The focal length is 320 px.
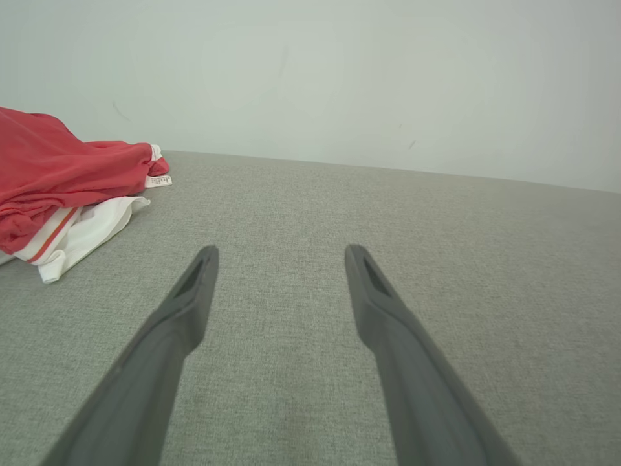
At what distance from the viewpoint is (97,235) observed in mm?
251

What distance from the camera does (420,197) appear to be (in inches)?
15.23

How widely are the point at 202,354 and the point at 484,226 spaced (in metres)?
0.306

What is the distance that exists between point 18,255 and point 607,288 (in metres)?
0.476

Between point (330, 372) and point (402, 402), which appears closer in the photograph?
point (402, 402)

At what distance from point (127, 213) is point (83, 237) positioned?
0.138 ft

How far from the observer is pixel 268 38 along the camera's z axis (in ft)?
1.805

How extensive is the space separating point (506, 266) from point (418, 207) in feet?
0.353

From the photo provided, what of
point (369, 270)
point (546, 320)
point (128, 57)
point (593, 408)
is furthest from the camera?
point (128, 57)

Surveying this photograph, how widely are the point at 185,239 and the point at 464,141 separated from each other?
0.609 meters

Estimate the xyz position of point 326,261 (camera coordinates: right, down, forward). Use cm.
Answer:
(1.4, 2.4, 26.2)

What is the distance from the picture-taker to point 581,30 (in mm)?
571

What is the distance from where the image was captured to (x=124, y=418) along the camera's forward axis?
52mm

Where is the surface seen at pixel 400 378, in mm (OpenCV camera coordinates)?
(19, 31, 67)

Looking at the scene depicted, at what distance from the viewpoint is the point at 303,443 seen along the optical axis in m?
0.159

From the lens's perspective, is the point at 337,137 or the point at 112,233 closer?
the point at 112,233

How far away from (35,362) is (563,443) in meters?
0.315

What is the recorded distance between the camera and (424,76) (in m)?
0.597

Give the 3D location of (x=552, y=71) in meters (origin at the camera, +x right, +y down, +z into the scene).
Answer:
(0.444, -0.296, 0.604)

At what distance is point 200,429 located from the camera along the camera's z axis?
155mm

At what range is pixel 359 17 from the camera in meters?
0.544

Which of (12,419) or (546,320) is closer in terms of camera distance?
(12,419)

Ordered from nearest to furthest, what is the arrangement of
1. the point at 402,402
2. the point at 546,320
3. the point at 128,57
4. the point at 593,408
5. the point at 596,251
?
the point at 402,402, the point at 593,408, the point at 546,320, the point at 596,251, the point at 128,57
